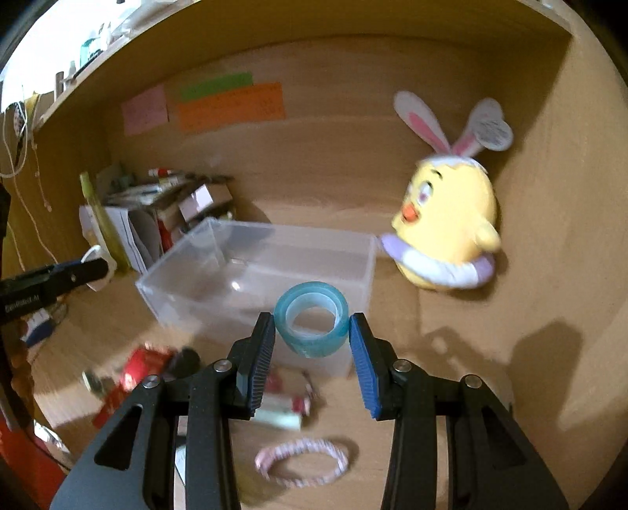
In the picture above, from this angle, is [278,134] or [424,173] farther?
[278,134]

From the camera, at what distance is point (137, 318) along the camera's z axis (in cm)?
29.0

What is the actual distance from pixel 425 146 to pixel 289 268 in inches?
11.17

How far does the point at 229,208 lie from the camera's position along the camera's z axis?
0.422 metres

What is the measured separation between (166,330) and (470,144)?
46.2cm

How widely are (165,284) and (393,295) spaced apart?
0.304 m

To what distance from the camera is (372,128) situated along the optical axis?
31.8 centimetres

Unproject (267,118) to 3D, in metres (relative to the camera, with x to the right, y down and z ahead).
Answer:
(-0.068, -0.229, 0.339)

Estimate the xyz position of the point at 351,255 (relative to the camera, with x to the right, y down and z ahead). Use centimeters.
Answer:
(5.6, -0.6, 32.1)

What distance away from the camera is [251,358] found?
78mm

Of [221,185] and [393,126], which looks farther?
[221,185]

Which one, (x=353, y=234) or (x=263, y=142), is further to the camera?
(x=263, y=142)

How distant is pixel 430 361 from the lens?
22.2 centimetres

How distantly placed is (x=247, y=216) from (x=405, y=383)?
0.435 meters

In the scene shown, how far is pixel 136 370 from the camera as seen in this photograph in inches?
7.57

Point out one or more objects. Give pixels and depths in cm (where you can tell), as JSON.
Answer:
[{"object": "pink-white bracelet", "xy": [302, 463]}, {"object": "blue tape roll", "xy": [312, 341], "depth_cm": 11.4}]

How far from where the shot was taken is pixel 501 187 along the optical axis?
236 millimetres

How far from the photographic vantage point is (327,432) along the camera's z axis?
6.88 inches
